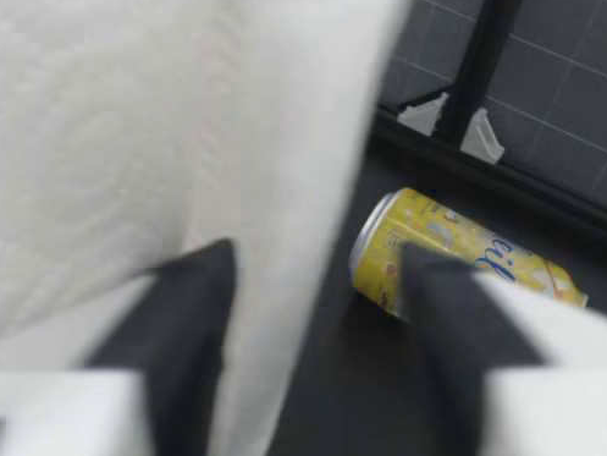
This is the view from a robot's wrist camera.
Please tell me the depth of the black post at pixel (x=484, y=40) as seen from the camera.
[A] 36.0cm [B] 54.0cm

[B] 54.0cm

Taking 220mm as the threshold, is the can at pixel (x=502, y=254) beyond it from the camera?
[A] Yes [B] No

[A] Yes

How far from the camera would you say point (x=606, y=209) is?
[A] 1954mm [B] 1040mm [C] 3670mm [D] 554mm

[D] 554mm

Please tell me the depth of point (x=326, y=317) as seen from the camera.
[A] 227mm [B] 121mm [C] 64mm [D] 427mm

[D] 427mm

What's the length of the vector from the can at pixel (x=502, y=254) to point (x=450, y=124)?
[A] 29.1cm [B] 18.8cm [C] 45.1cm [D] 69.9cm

[B] 18.8cm

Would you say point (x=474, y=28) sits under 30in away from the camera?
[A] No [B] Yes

[B] Yes

